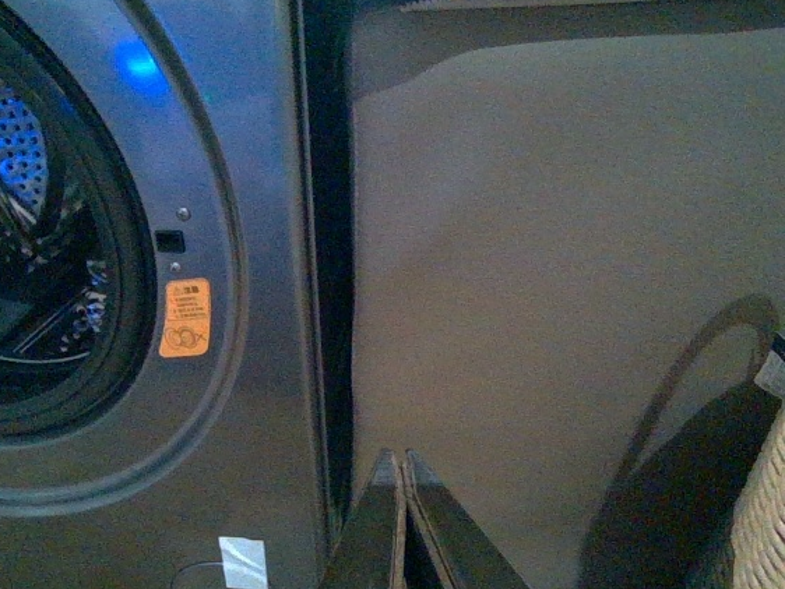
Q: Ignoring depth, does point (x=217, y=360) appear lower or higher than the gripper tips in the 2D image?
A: In the 2D image, point (x=217, y=360) appears higher than the gripper tips.
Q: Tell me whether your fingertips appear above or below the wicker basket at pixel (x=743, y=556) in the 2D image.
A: In the 2D image, the fingertips are above the wicker basket at pixel (x=743, y=556).
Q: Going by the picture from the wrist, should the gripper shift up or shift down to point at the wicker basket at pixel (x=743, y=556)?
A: Down, toward the wicker basket at pixel (x=743, y=556).
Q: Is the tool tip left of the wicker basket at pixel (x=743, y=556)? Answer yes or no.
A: yes
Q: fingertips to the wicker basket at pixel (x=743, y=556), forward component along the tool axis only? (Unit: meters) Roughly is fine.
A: 0.14 m along the approach axis.
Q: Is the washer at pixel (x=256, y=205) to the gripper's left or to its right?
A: Looks like left.
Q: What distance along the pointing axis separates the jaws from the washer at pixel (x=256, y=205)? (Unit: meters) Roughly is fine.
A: About 0.24 m along the axis.
